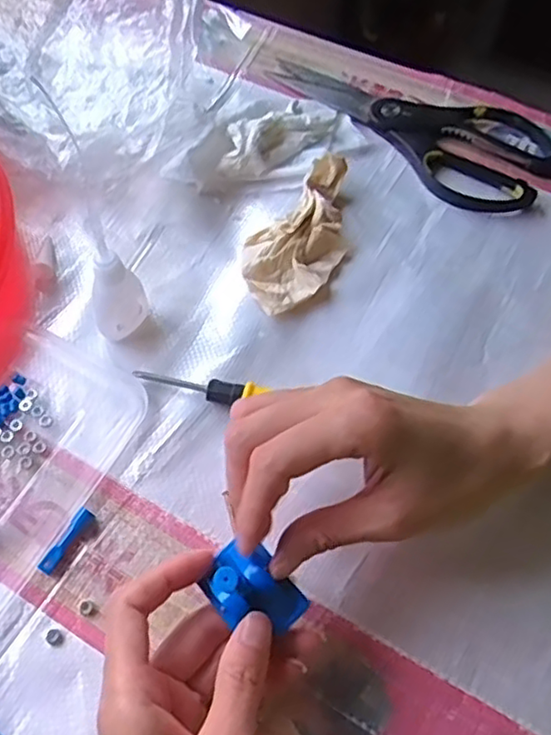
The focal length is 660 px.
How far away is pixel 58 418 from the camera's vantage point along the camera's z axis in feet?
1.212

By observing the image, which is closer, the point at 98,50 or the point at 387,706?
the point at 387,706

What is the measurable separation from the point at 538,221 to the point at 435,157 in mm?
83

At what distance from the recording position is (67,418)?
14.57 inches

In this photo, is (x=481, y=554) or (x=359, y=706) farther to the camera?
(x=481, y=554)

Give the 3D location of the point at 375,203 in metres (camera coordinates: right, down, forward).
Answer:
(0.069, -0.114, 0.465)

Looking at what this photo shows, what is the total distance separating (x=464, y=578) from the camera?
33.8 cm

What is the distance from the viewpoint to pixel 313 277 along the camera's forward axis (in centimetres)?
41.4

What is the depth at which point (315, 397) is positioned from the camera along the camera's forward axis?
0.946ft

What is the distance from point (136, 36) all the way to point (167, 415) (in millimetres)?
266

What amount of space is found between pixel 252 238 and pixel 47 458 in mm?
192

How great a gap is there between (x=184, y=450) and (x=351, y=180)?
233mm

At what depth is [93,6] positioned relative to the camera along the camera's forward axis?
45.0cm

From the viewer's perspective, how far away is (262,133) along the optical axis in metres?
0.460

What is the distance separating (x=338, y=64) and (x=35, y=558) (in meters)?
0.440

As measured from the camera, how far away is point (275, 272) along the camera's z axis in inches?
16.45

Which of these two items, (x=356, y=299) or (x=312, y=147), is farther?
(x=312, y=147)

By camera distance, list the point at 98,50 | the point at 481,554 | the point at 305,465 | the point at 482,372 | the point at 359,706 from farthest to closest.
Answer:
1. the point at 98,50
2. the point at 482,372
3. the point at 481,554
4. the point at 359,706
5. the point at 305,465

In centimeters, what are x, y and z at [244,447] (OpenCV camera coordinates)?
(-1.4, 3.5, 28.3)

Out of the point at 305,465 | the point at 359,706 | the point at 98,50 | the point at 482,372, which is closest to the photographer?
the point at 305,465

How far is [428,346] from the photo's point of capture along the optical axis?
0.405m

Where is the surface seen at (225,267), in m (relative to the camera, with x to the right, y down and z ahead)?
(-0.034, -0.065, 0.427)

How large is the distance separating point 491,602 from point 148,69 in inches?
15.32
